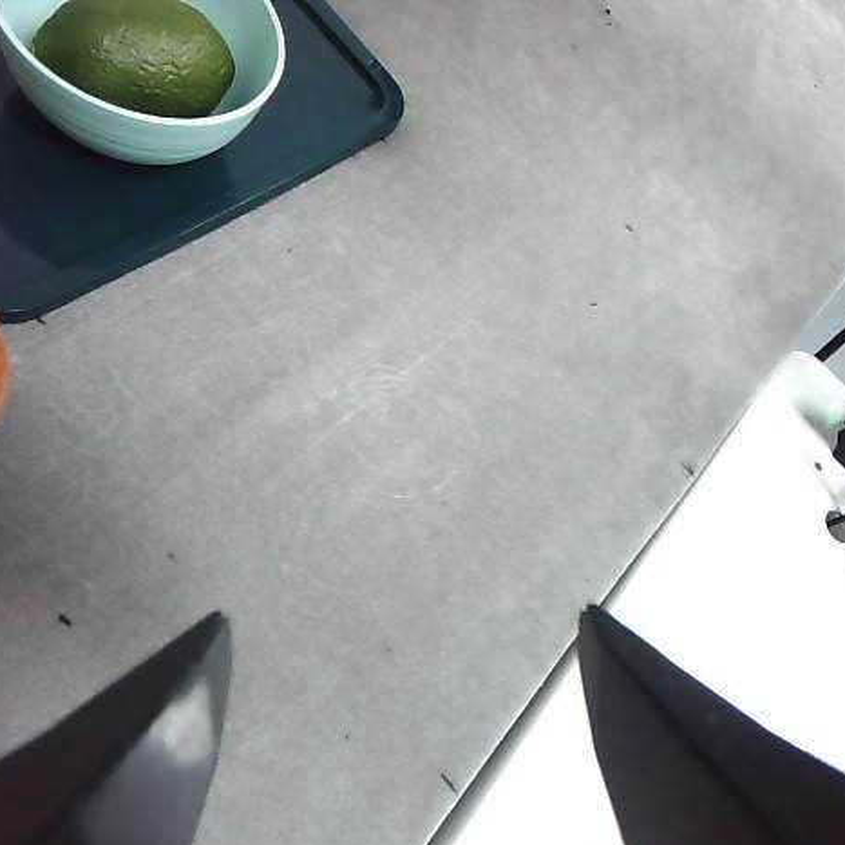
can u tell if the dull green avocado @ (136,51) is left or right of gripper

Left.

Find the distance between the dull green avocado @ (136,51) and the camera. Give it in m.

I'd say 0.343 meters.

